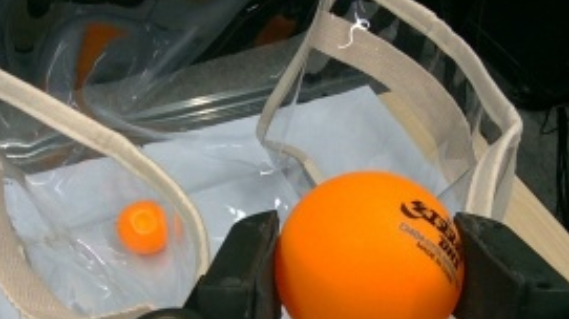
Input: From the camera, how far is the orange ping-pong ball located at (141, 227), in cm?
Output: 33.1 centimeters
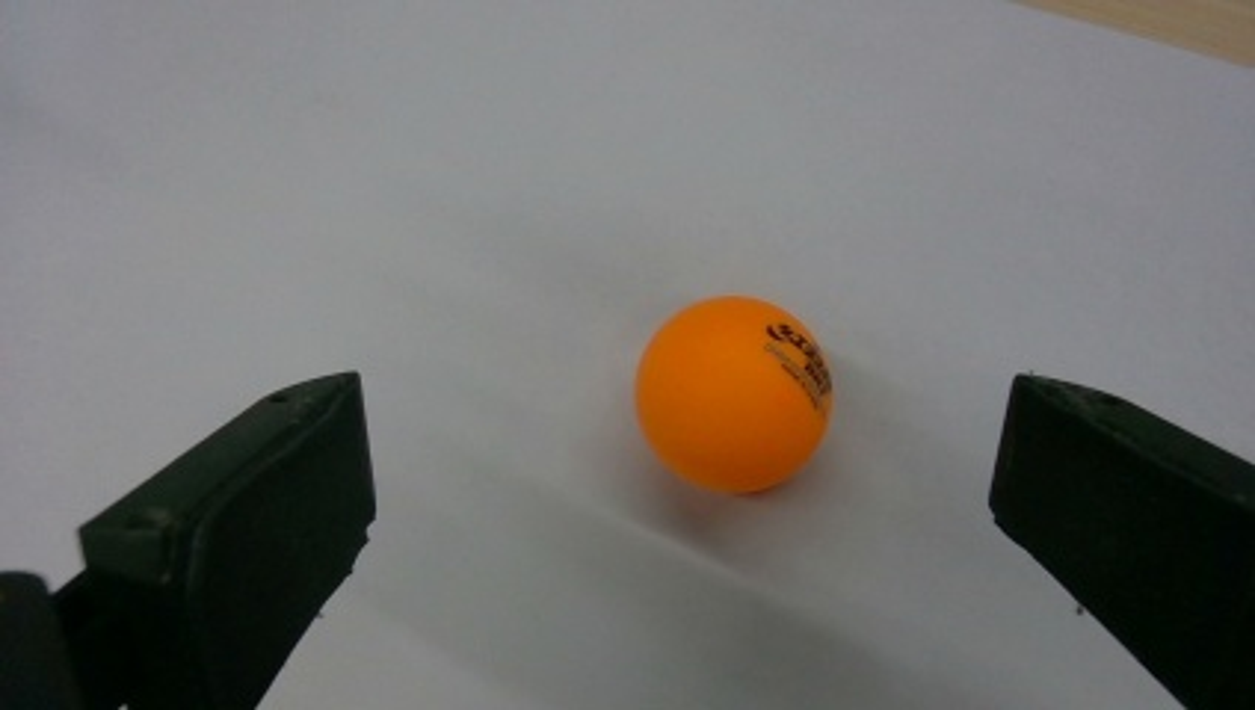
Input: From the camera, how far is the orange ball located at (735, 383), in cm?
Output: 11.8 centimeters
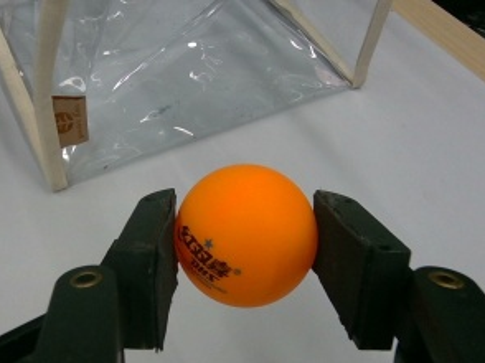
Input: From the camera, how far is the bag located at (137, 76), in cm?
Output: 27.8 centimeters
